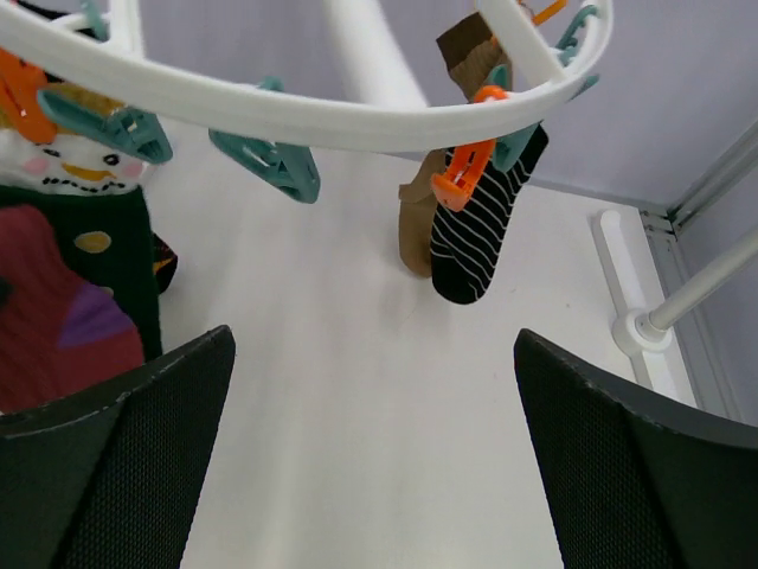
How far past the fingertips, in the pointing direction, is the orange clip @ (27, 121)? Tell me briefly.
The orange clip @ (27, 121) is 10.0 centimetres ahead.

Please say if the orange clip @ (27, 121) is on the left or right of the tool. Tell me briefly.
Hmm, left.

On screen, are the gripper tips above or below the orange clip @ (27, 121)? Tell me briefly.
In the picture, the gripper tips are below the orange clip @ (27, 121).

